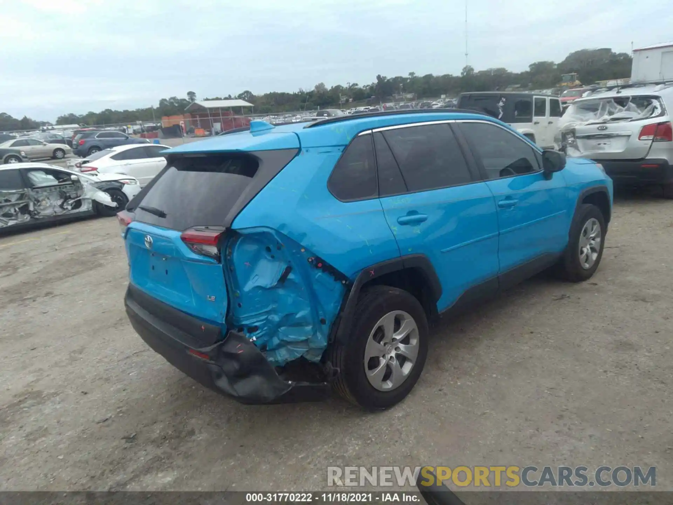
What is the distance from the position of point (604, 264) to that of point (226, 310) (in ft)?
15.2

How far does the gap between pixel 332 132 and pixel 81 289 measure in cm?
471

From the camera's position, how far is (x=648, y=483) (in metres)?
2.50

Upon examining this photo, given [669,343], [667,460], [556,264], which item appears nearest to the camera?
[667,460]

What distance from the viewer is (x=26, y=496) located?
2.78 m

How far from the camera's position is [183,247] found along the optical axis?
2682mm

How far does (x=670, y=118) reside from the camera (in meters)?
7.51

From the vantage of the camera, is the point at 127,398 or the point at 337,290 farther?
the point at 127,398

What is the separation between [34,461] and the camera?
3.07 meters

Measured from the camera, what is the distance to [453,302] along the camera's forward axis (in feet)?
11.7

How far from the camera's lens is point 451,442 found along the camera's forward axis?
9.45 ft

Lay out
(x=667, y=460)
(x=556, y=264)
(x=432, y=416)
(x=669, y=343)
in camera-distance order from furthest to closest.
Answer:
(x=556, y=264) > (x=669, y=343) > (x=432, y=416) > (x=667, y=460)

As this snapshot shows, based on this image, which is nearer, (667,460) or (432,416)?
(667,460)

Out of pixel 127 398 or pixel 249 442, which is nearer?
pixel 249 442

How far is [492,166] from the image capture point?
396 centimetres

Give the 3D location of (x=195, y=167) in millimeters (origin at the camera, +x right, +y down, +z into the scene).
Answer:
(-890, -534, 3111)

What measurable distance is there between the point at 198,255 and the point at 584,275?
4.01 metres

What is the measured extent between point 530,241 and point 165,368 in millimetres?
3227

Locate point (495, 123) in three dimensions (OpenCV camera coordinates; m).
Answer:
(1.35, -1.08, 4.16)

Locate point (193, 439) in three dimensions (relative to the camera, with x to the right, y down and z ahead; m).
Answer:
(-0.91, 1.19, 3.13)

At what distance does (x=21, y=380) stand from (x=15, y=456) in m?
1.12

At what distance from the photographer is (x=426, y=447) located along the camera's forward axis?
2.86 meters

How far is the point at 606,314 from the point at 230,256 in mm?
3407
